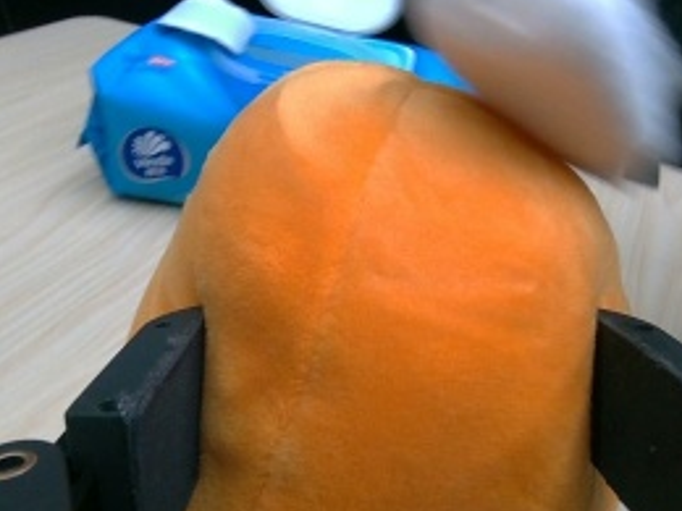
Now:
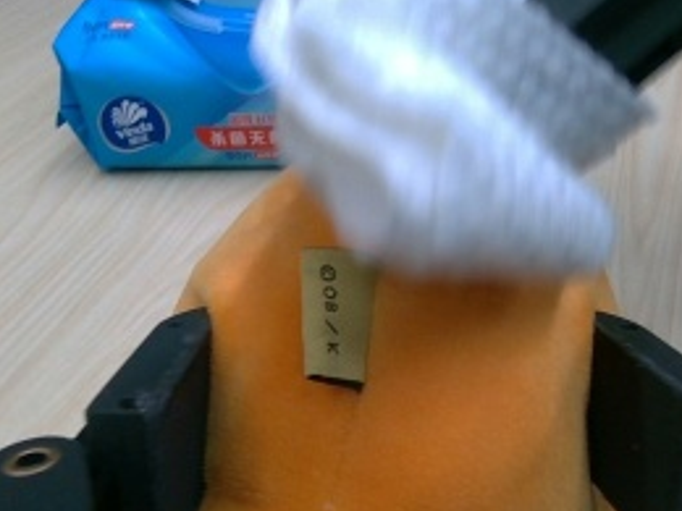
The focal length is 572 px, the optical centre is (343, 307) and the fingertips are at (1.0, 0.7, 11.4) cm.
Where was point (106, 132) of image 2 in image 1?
[125, 159]
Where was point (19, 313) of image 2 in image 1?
out of view
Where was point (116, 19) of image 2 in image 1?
[157, 55]
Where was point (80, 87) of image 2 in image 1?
[108, 112]
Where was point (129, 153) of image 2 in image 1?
[144, 183]
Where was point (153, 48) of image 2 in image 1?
[187, 87]
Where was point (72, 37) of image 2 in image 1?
[110, 65]
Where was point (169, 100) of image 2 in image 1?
[192, 138]
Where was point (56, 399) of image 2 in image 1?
[40, 398]
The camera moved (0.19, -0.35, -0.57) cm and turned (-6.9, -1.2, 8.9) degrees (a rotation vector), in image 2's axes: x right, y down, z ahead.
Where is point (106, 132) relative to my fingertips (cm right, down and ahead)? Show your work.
Match in image 1: (125, 159)
Lens distortion: small
With the camera's turn undone = (125, 159) rotated by (6.9, 1.2, -8.9) degrees = (105, 121)
Disparity in y = 121 - 132 = -11 px
Pixels from centre = 121 - 307 = -186 px
Depth = (focal length · move down - pixels from centre · move ahead) / disparity = (572 · (-0.35) - (-186) · (-0.57)) / (-11) = (-200.2 - 106.02) / (-11) = -306.22 / (-11) = 27.8 cm
Right of the camera = (x - centre x) · depth / focal length = (106 - 343) · 27.8 / 572 = -11.5 cm
Down from the camera = (y - centre y) · depth / focal length = (132 - 307) · 27.8 / 572 = -8.5 cm
From the fingertips = (right, down, depth) - fingertips = (-11.5, -8.5, 27.8) - (1.0, 0.7, 11.4) = (-12.5, -9.2, 16.4) cm
Between the fingers? no
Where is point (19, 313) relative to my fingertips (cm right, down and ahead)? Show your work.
Match in image 1: out of view, so can't triangulate
Estimated depth ≈ 24.5 cm
Right of the camera = (x - centre x) · depth / focal length = (19 - 343) · 24.5 / 572 = -13.9 cm
Down from the camera = (y - centre y) · depth / focal length = (313 - 307) · 24.5 / 572 = 0.3 cm
From the fingertips = (right, down, depth) - fingertips = (-13.9, 0.3, 24.5) - (1.0, 0.7, 11.4) = (-14.9, -0.4, 13.1) cm
Between the fingers? no
